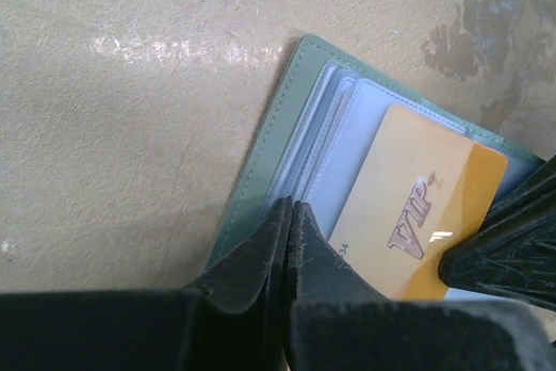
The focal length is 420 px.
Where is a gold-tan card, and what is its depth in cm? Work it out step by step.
Position in the image: (425, 189)
Opposite edges: (355, 182), (468, 235)
Apparent size = √((468 - 355)² + (235 - 182)²) = 125 px
True size ≈ 5.0 cm
Distance = focal length · true size / apparent size = 420 · 5.0 / 125 = 16.8 cm
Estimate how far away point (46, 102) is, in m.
0.118
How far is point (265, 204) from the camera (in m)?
0.151
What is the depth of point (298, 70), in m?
0.152
